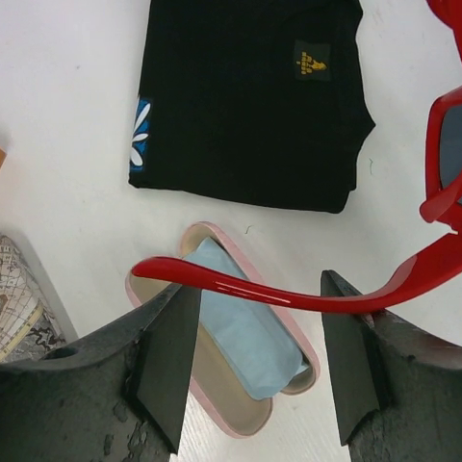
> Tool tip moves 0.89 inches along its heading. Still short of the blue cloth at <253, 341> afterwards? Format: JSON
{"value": true}
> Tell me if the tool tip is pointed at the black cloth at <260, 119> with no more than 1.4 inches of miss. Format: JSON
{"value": false}
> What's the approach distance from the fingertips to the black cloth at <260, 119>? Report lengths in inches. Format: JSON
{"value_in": 8.9}
